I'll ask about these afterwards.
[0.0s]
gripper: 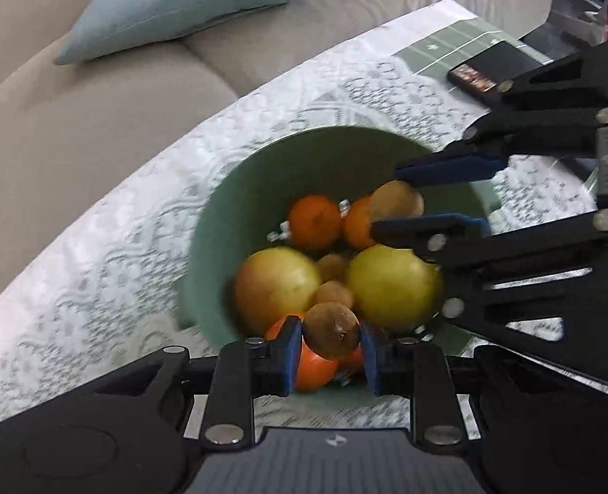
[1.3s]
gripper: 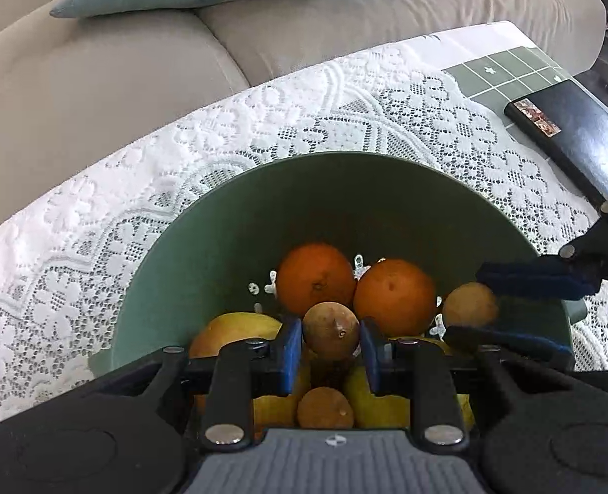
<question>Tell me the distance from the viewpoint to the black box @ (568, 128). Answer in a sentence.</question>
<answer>The black box @ (568, 128) appears at a camera distance of 28.9 centimeters.</answer>
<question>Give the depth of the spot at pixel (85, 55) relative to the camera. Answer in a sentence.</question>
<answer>The spot at pixel (85, 55) sits 38.1 centimeters from the camera.</answer>
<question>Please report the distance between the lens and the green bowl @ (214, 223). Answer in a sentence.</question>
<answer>The distance between the camera and the green bowl @ (214, 223) comes out to 18.0 centimeters.</answer>
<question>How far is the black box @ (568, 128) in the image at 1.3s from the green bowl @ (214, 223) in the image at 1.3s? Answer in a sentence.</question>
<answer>The 3D distance between the black box @ (568, 128) in the image at 1.3s and the green bowl @ (214, 223) in the image at 1.3s comes to 34.2 centimeters.</answer>
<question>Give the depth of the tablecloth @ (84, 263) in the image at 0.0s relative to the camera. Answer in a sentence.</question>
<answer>The tablecloth @ (84, 263) in the image at 0.0s has a depth from the camera of 34.6 centimeters.</answer>
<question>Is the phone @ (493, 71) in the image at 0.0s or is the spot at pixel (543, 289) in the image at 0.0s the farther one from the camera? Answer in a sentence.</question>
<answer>Between the phone @ (493, 71) in the image at 0.0s and the spot at pixel (543, 289) in the image at 0.0s, the one lying at greater depth is the phone @ (493, 71) in the image at 0.0s.</answer>
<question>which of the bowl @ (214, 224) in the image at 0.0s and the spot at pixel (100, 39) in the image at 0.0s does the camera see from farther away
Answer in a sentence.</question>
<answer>Looking at the bowl @ (214, 224) in the image at 0.0s and the spot at pixel (100, 39) in the image at 0.0s, the one further back is the spot at pixel (100, 39) in the image at 0.0s.</answer>
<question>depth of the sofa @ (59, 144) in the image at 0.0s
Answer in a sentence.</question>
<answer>The distance from the camera to the sofa @ (59, 144) in the image at 0.0s is 43.9 centimeters.</answer>
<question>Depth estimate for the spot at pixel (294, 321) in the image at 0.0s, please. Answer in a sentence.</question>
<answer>The camera is separated from the spot at pixel (294, 321) in the image at 0.0s by 14.6 centimeters.</answer>
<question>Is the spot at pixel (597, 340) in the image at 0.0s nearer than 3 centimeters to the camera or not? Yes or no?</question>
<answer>no</answer>
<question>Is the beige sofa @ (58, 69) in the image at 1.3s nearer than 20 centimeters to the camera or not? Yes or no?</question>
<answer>no</answer>
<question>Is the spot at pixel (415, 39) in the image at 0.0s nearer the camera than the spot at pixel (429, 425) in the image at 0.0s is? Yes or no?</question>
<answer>no</answer>
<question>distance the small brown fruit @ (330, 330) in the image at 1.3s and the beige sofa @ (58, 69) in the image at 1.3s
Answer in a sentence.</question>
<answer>The Euclidean distance from the small brown fruit @ (330, 330) in the image at 1.3s to the beige sofa @ (58, 69) in the image at 1.3s measures 48.0 centimeters.</answer>
